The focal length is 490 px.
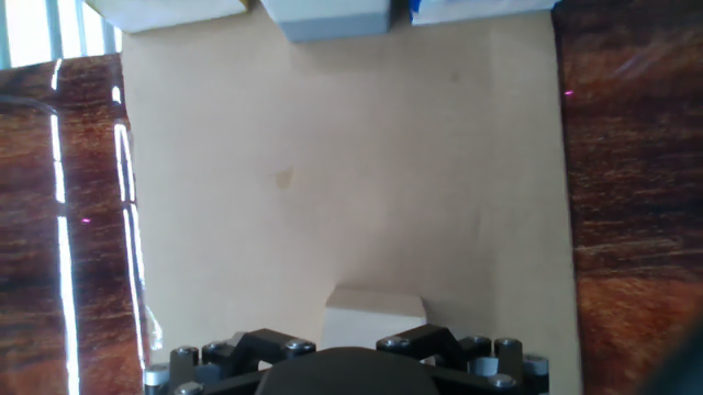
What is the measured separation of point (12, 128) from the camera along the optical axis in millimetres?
338

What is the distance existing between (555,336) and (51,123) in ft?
1.23

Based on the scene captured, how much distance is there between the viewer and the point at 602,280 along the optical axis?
346mm

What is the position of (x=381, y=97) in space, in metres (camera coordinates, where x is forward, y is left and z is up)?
(0.337, -0.018, 0.065)

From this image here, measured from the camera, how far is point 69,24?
0.34 m

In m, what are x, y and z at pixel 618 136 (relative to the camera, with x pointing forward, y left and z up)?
(0.344, -0.182, 0.039)

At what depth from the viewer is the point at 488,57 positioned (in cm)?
33.9

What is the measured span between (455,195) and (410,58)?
98 mm

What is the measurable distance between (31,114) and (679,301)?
0.46 m

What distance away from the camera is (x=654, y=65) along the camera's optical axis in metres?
0.34

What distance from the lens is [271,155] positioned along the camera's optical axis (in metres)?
0.34

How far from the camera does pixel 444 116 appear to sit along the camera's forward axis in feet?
1.11

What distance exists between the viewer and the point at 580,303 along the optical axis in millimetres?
345

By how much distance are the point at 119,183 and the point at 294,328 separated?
0.507ft

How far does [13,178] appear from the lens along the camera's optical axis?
33.8 centimetres

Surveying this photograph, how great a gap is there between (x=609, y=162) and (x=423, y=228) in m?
0.14

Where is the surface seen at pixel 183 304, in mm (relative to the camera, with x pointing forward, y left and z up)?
(338, 116, -76)

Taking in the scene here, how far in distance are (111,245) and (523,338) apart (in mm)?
289
